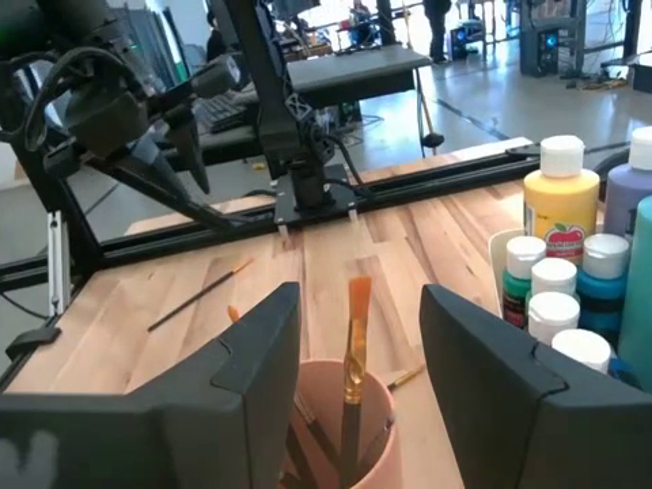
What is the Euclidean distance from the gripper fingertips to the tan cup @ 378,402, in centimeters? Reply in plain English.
The distance from the fingertips to the tan cup @ 378,402 is 11.9 centimeters.

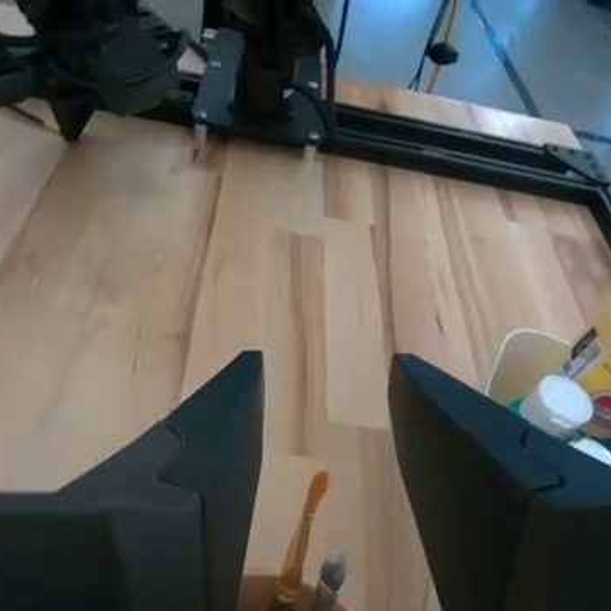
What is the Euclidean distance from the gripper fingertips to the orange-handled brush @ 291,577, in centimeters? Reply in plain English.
The distance from the fingertips to the orange-handled brush @ 291,577 is 7.5 centimeters.

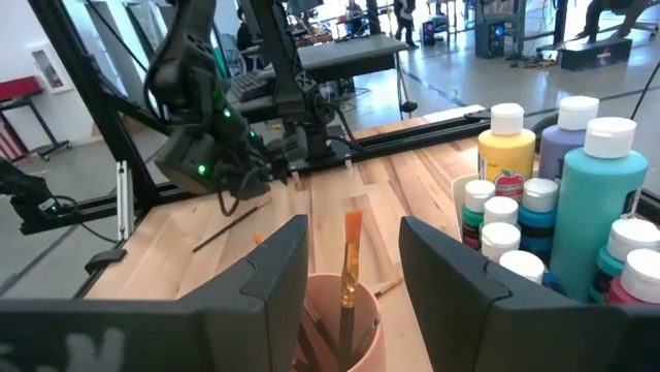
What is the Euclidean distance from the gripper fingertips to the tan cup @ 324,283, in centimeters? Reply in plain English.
The distance from the fingertips to the tan cup @ 324,283 is 12.1 centimeters.

